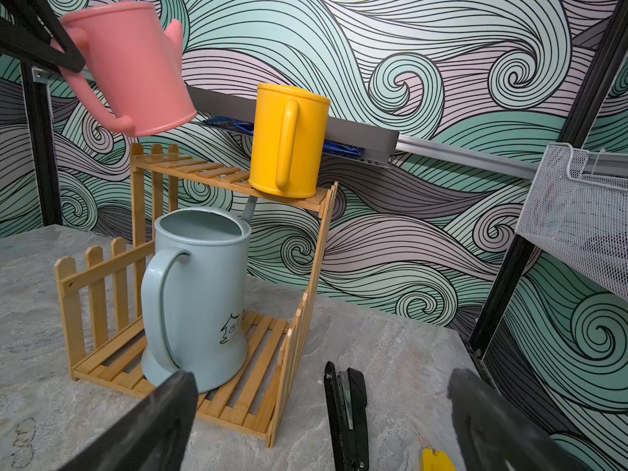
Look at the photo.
Q1. Give me the depth of the surface at column 293, row 182. In cm, please. Round it. Format: JSON
A1. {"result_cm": 33}

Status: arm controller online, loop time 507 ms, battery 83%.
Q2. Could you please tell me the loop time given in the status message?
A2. 507 ms

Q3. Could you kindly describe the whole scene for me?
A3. A two-level wooden rack stands on a grey, stone-look surface, with a yellow mug on top and a pale blue container with a handle below. A pink watering can is held in the air at the upper left, and a black stapler lies on the surface to the right of the rack. Behind them is a wall with a swirling green, pink and grey pattern, and a white mesh basket is at the right.

Q4. For this image, determine the depth of the surface at column 597, row 330. In cm, please. Round it. Format: JSON
A4. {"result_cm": 40}

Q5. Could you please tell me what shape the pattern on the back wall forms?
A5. Curling, wave-like swirls

Q6. camera to the surface at column 224, row 432 longer than camera to the pink can at pixel column 133, row 70? Format: JSON
A6. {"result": true}

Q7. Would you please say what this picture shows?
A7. A pink watering can is held up beside a small wooden rack with a yellow mug and a light blue pitcher-like container on it.

